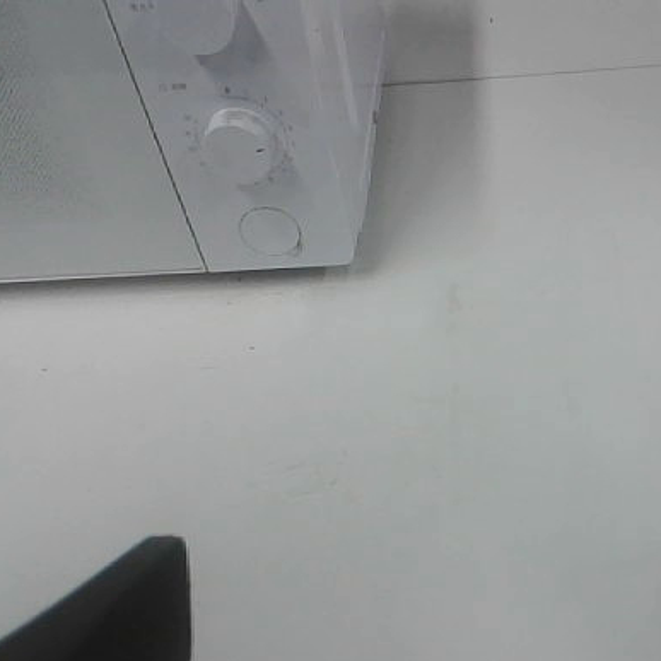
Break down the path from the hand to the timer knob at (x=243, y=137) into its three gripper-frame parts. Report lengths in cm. Left by 9.5 centimeters, up by 3.2 centimeters, forward by 34.8 centimeters.
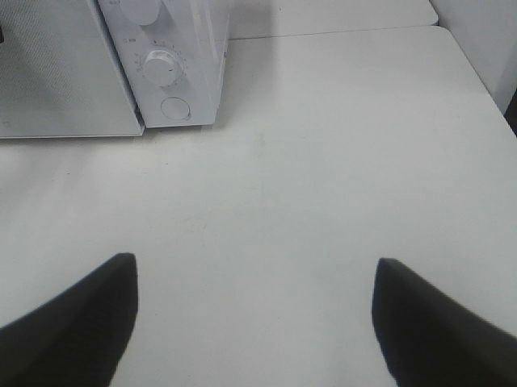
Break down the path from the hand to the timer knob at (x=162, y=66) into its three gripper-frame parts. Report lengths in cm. Left by 9.6 centimeters, up by 3.0 centimeters, forward by 35.0 centimeters.
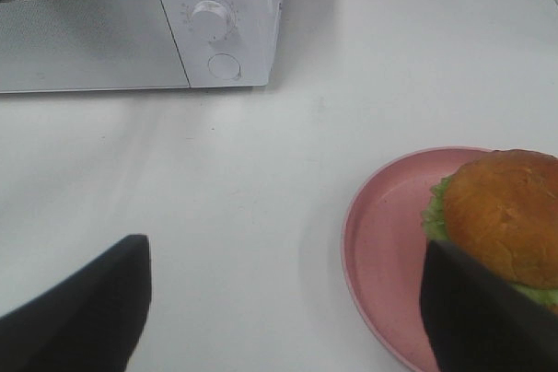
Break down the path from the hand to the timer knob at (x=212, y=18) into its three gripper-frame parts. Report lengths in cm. Left by 6.6 centimeters, up by 3.2 centimeters, forward by 35.7 centimeters.
